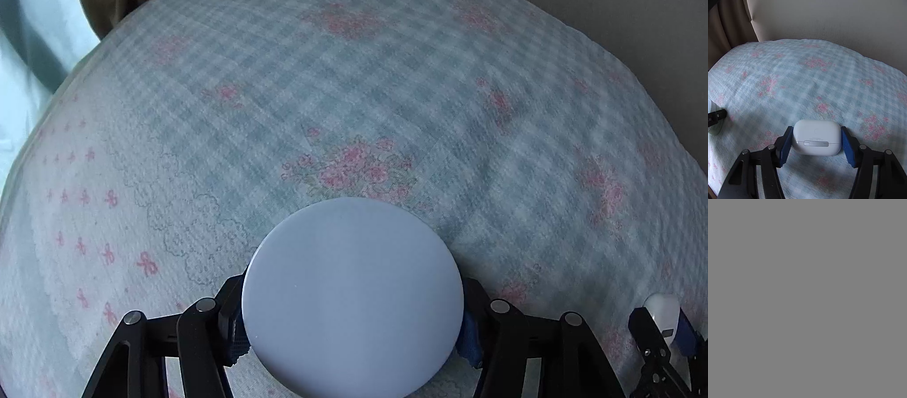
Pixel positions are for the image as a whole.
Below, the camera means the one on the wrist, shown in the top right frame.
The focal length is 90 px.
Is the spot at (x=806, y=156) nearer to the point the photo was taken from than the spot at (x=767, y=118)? Yes
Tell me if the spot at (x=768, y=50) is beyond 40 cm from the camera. No
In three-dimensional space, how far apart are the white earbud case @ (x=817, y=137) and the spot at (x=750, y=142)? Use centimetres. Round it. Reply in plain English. Around 10 cm.
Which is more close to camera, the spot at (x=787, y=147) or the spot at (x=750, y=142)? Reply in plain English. The closer one is the spot at (x=787, y=147).
